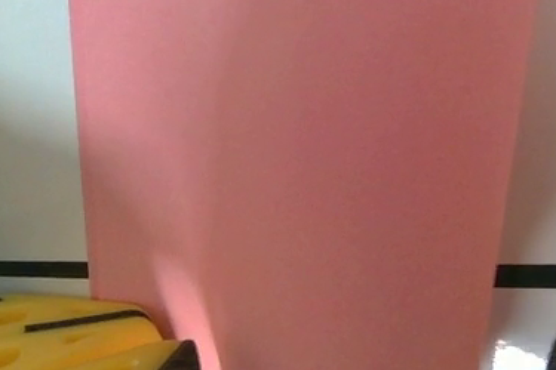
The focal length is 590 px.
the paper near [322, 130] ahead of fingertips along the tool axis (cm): 1.8
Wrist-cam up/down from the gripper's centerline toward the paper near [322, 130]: up
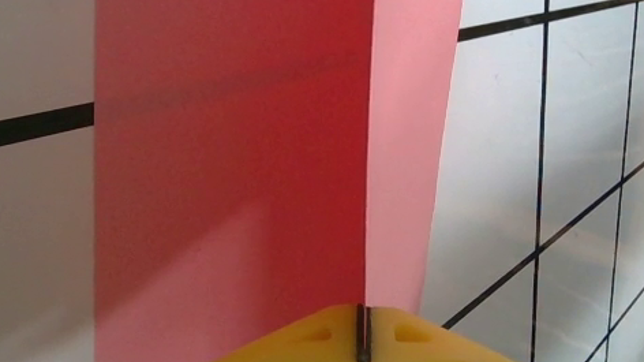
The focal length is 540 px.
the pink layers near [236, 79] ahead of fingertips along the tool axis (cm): 3.6
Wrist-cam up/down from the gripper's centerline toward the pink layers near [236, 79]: up
